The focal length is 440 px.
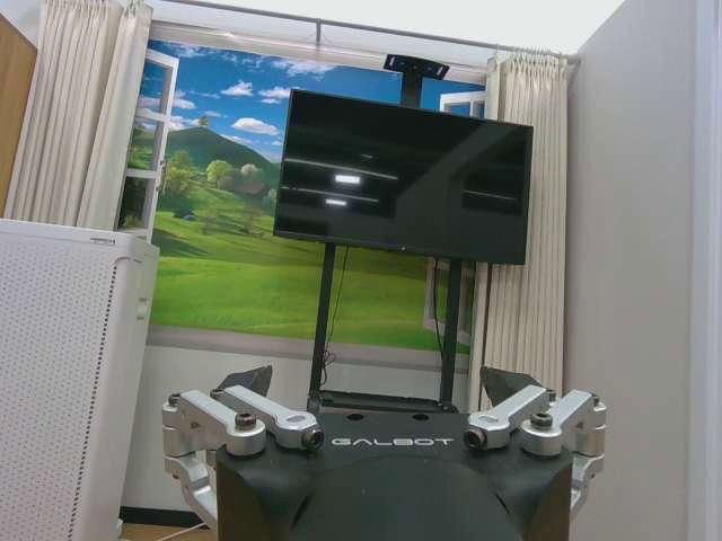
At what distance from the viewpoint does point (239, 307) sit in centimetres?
182.4

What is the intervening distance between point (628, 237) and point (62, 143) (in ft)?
6.90

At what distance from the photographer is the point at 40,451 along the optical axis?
122.5 cm

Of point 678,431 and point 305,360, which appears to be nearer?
point 678,431

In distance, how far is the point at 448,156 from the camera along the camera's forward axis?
1689 millimetres

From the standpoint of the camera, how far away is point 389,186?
165.6 centimetres

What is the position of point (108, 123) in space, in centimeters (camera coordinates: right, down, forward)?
(-95.8, -58.7, 170.8)

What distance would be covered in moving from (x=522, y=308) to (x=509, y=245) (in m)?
0.27

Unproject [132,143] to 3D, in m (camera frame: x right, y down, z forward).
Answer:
(-0.938, -0.550, 1.853)

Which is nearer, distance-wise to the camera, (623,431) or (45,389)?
(45,389)

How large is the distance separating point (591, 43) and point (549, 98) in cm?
26.6

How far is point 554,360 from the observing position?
69.16 inches

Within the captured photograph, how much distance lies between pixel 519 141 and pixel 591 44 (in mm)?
564

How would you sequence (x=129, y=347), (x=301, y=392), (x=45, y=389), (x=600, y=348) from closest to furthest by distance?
(x=45, y=389) → (x=129, y=347) → (x=600, y=348) → (x=301, y=392)

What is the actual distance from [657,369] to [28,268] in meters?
1.89

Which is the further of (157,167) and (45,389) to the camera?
(157,167)

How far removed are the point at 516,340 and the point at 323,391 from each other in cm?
79.0

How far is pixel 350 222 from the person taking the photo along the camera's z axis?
1631 mm

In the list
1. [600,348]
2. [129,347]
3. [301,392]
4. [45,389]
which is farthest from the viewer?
[301,392]

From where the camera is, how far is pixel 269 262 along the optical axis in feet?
6.07

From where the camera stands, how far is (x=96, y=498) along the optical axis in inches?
50.74

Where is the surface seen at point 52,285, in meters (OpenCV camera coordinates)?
(-0.875, 0.034, 1.269)

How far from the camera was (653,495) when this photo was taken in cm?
130.7
